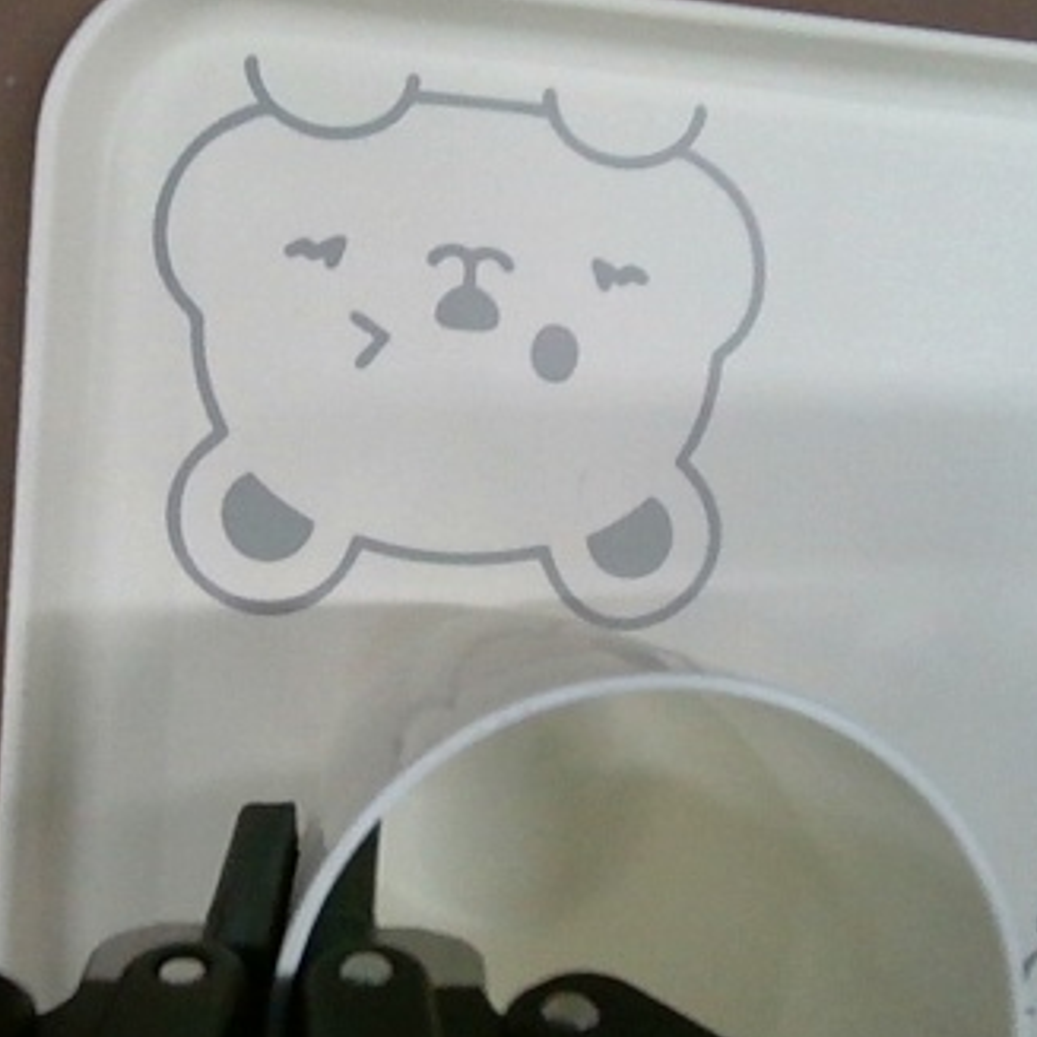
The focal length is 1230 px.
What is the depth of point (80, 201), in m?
0.193
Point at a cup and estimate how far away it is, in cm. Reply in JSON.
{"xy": [585, 800], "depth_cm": 20.1}
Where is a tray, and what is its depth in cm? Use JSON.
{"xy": [924, 378], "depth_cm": 21.7}
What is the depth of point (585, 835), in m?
0.202
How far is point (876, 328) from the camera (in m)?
0.215
